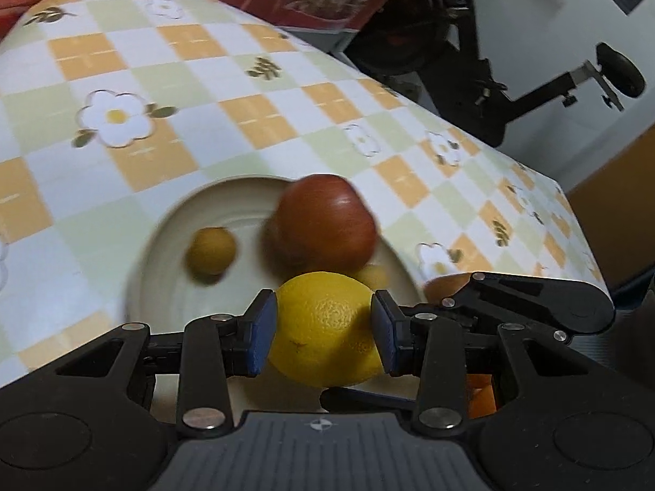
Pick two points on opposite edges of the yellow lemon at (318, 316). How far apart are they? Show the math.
Actual span ≈ 5.0 cm
Edge pixels: (313, 272), (328, 387)
Span in pixels = √((328 - 313)² + (387 - 272)²) = 116 px
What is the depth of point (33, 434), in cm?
4.6
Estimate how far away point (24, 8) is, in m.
0.46
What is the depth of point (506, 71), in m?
1.43
